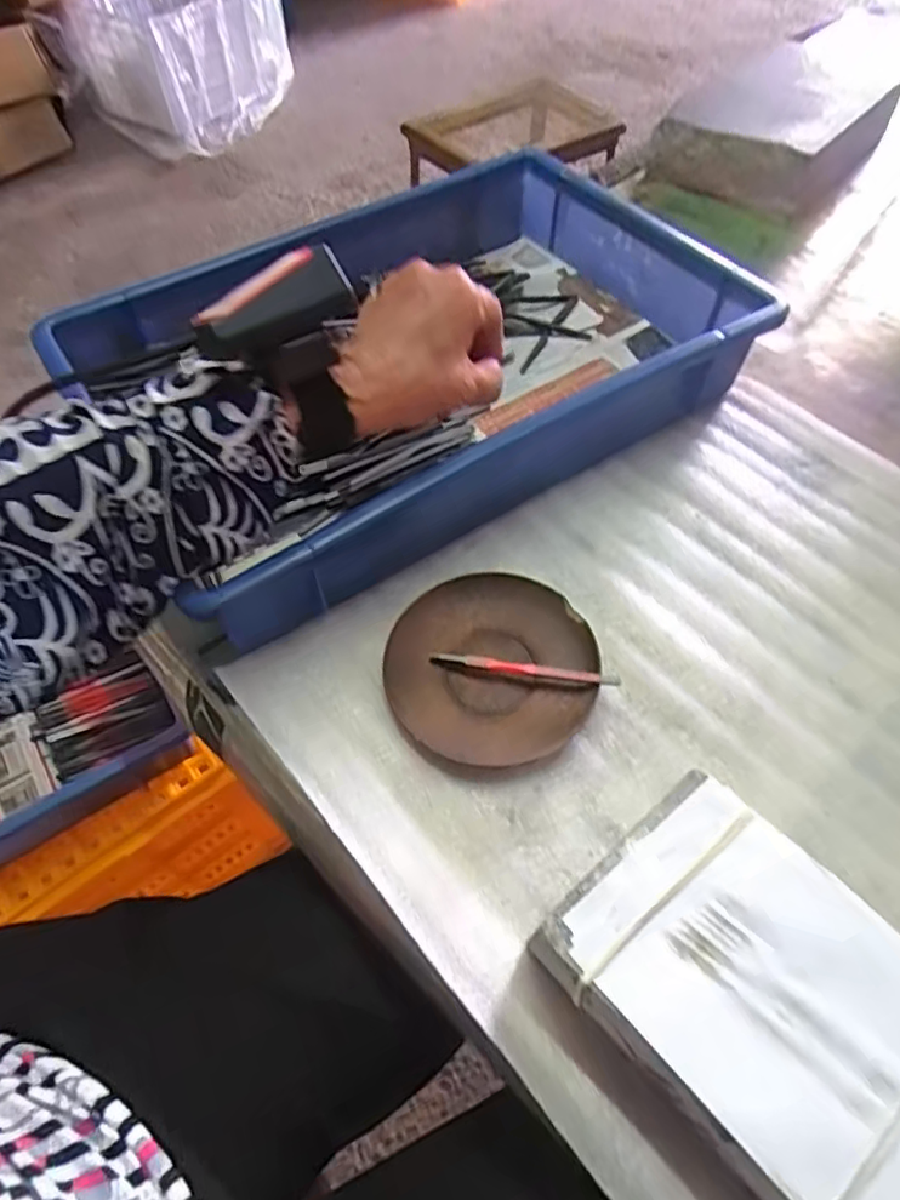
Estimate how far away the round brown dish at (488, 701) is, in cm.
39.0
